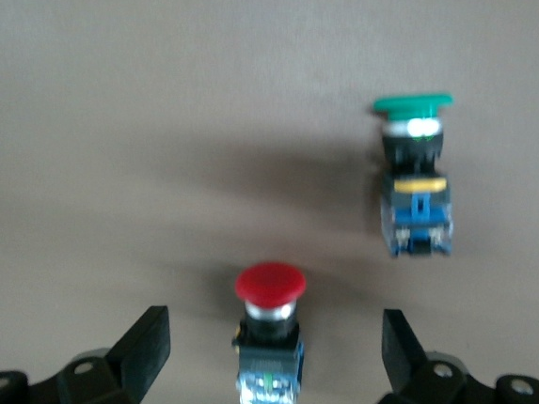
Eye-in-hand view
- fingertips—the red button near (271,283) distance? Use inches.
= 1.4
